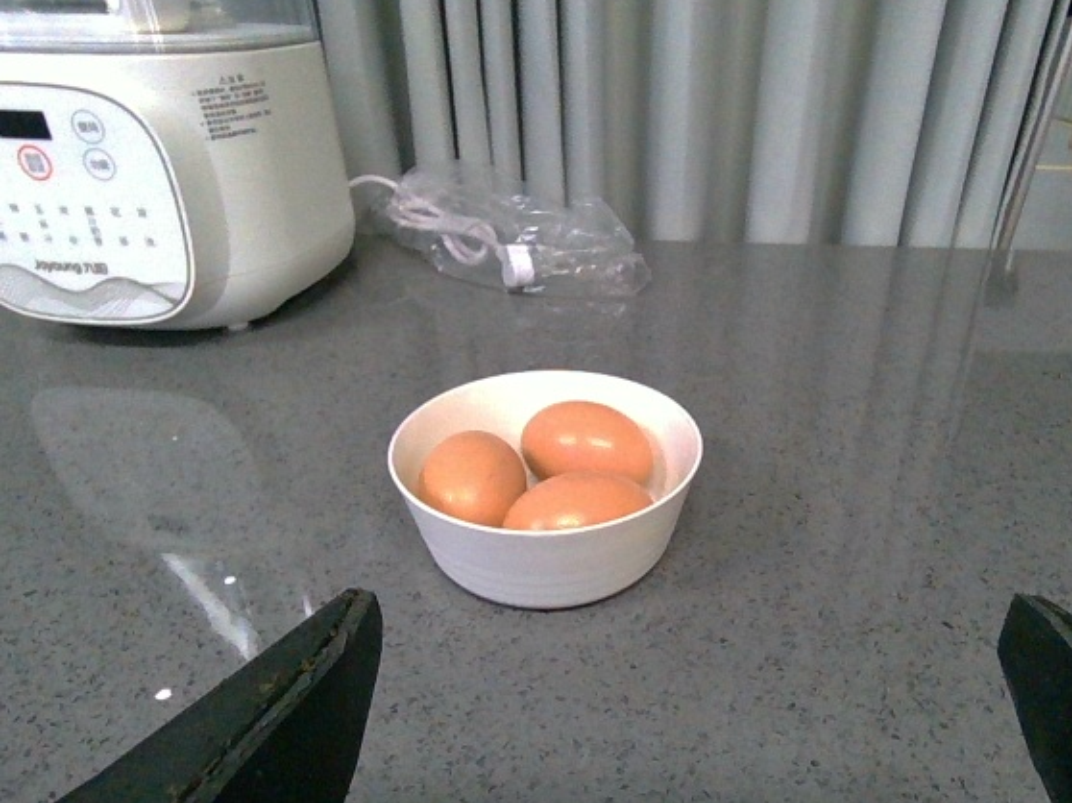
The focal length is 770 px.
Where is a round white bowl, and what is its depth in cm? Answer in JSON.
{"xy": [548, 569], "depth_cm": 25.6}
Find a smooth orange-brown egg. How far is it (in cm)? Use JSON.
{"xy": [569, 500], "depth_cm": 26.6}
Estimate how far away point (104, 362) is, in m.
0.462
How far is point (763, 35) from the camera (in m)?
0.635
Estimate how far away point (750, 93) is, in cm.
66.4
